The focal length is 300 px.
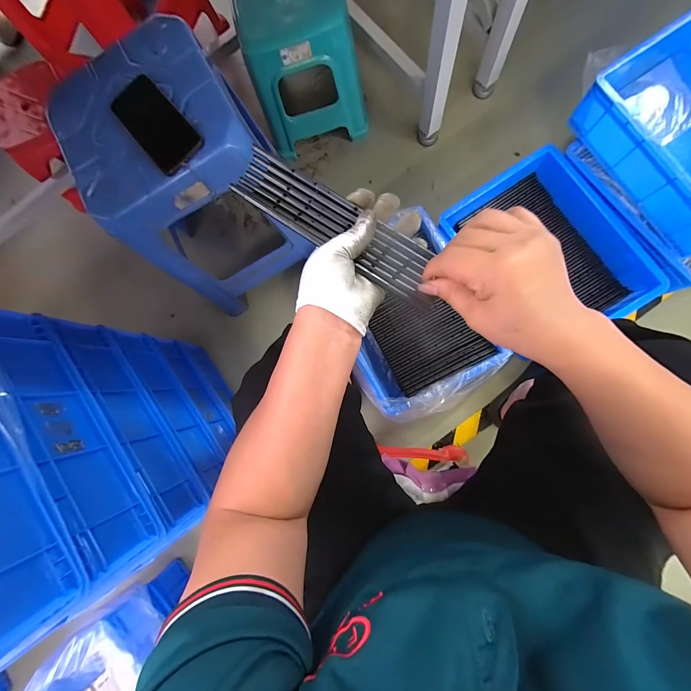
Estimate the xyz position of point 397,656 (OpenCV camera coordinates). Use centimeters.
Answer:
(2.7, 16.3, 15.6)

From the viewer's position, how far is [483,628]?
0.535 ft

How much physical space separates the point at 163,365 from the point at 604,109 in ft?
3.453

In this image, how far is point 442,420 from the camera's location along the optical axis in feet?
2.522

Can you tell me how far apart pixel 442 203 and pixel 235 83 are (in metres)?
0.824

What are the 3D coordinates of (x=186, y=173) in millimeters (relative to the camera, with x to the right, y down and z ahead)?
(-234, -253, 439)

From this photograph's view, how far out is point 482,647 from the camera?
15.6 centimetres

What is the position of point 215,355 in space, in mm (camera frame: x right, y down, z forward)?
(-394, 31, 901)

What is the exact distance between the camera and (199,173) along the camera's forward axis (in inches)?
17.67

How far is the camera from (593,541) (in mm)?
310

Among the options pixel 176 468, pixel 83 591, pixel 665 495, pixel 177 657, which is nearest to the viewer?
pixel 177 657

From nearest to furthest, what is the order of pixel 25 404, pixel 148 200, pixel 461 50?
1. pixel 25 404
2. pixel 148 200
3. pixel 461 50

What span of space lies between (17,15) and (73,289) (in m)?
0.679

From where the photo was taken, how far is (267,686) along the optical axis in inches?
6.13

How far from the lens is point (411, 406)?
65.7 centimetres

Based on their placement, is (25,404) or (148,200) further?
(148,200)

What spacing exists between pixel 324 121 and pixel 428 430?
0.867 m

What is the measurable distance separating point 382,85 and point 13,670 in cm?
202.1

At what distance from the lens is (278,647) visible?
17.3cm

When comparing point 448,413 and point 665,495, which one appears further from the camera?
point 448,413

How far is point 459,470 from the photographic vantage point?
54.9 centimetres

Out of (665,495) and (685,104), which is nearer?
(665,495)

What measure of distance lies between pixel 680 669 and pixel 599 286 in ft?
2.587
